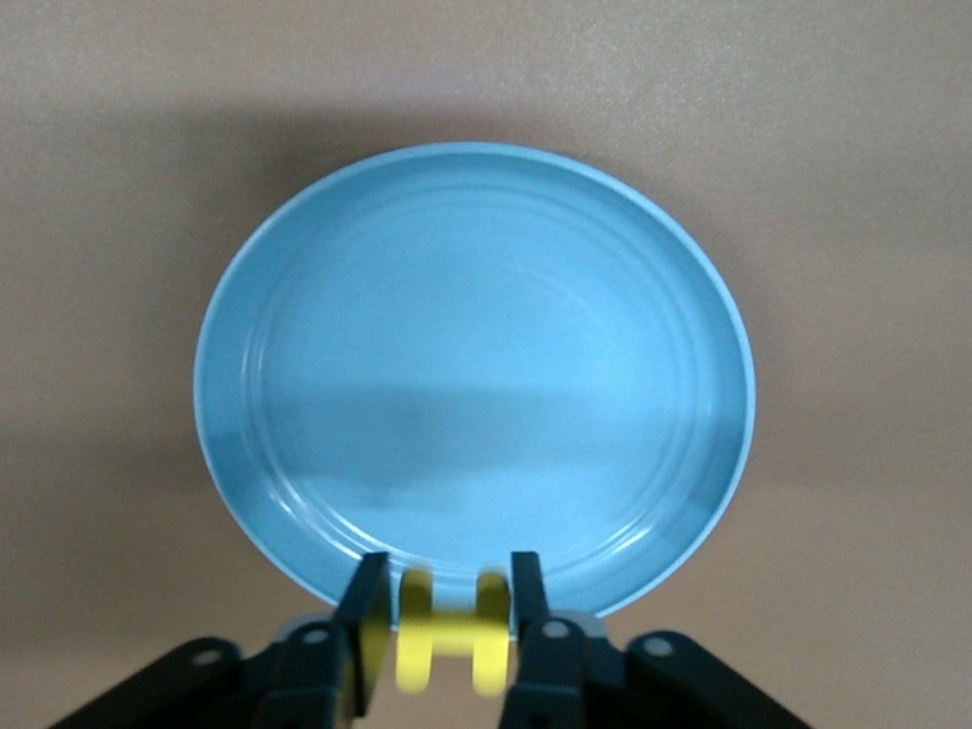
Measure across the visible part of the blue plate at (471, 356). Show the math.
Actual span ≈ 19.1 cm
Opposite edges: (197, 363), (753, 388)
Span in the image = √((753 - 197)² + (388 - 363)²) = 557 px
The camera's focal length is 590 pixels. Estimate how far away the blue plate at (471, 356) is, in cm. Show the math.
Distance = focal length × actual span / span in the image = 590 × 19.1 / 557 = 20.2 cm
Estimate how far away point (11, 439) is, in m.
0.24
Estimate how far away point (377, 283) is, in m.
0.20
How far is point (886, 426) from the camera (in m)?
0.23
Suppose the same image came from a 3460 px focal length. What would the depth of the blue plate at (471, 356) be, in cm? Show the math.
Distance = focal length × actual span / span in the image = 3460 × 19.1 / 557 = 118.6 cm
